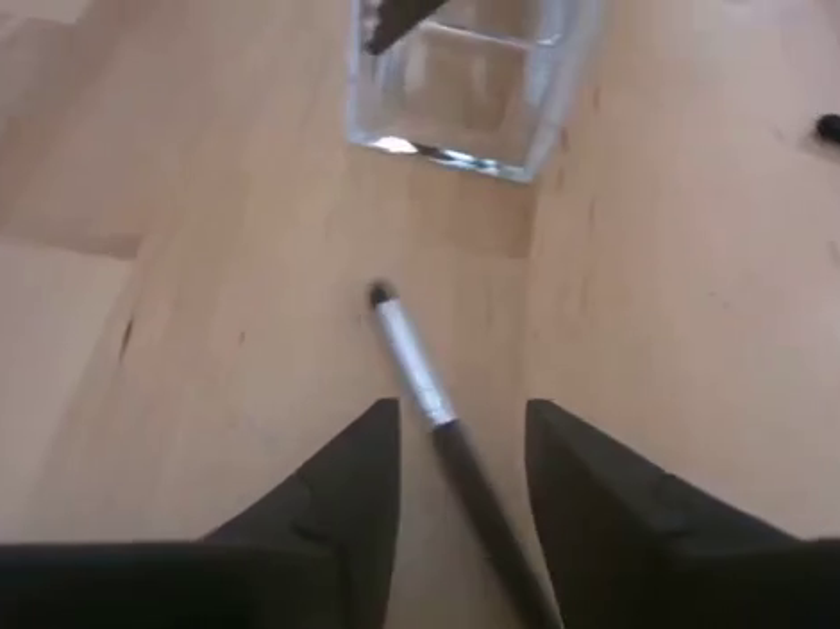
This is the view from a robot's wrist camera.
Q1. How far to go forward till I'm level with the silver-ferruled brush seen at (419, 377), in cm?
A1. 2.0 cm

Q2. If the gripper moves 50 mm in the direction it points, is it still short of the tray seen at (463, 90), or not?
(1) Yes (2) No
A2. (1)

